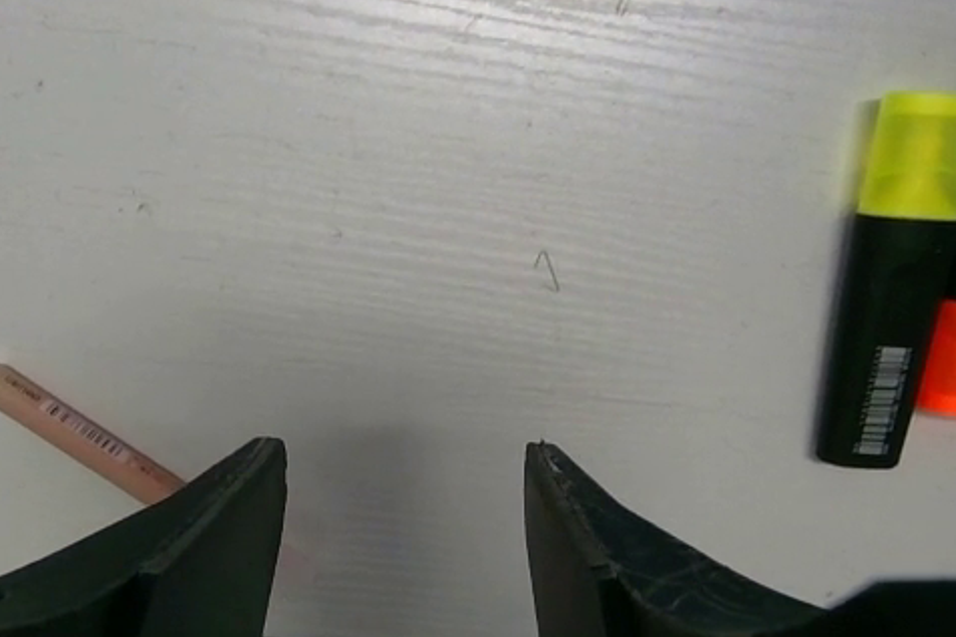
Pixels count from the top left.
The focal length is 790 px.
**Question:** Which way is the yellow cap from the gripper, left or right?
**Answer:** right

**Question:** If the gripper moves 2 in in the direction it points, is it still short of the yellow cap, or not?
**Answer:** yes

